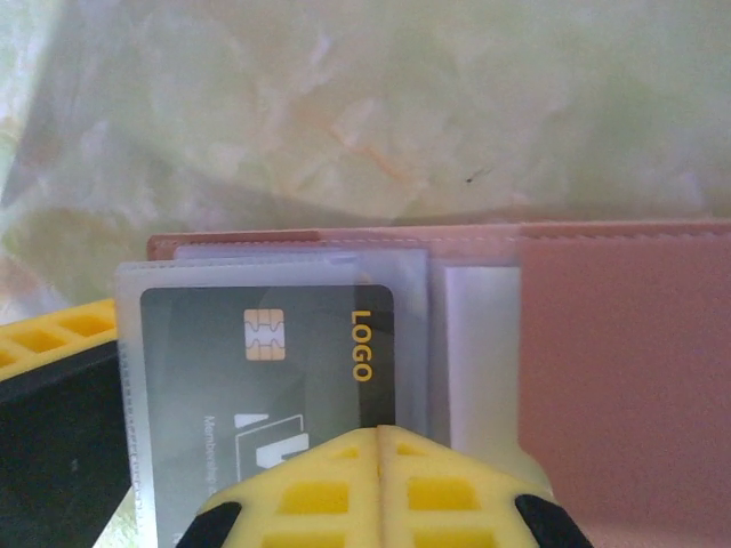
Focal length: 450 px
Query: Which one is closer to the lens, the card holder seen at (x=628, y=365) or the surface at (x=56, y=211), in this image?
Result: The card holder seen at (x=628, y=365)
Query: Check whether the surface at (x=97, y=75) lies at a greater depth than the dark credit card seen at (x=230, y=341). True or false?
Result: True
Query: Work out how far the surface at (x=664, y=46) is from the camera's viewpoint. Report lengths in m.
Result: 0.08 meters
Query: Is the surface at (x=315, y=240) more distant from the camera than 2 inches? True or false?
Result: True
